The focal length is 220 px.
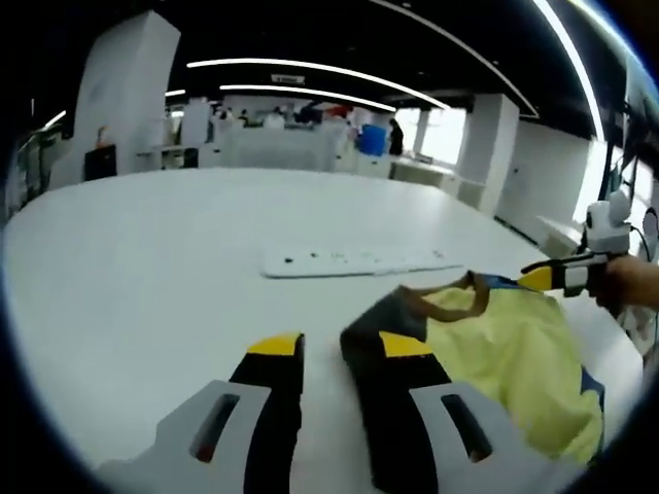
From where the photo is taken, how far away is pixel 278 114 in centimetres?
488.1

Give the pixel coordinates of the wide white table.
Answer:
(134, 257)

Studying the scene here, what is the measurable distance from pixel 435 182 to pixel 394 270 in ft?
9.101

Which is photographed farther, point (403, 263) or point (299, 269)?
point (403, 263)

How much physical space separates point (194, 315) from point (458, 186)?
3225 mm

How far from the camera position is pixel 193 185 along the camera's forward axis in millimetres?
472

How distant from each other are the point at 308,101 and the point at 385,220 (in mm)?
6319

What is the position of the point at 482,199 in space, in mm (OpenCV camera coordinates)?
(2585, -768, 3277)

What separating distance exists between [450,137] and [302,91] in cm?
412.7

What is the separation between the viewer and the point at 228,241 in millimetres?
269

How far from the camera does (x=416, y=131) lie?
524.2 cm

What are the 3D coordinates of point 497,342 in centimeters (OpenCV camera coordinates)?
(14.6, 9.2, 14.6)

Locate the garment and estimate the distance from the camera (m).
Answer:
[505, 345], 0.140 m

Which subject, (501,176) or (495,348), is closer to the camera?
(495,348)

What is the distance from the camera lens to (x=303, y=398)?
0.115 meters

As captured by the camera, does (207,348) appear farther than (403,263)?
No

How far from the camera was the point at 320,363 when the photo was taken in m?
0.143

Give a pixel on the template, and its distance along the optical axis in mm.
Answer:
(355, 259), 279 mm

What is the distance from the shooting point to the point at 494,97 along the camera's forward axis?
103.22 inches

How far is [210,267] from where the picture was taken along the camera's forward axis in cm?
21.5
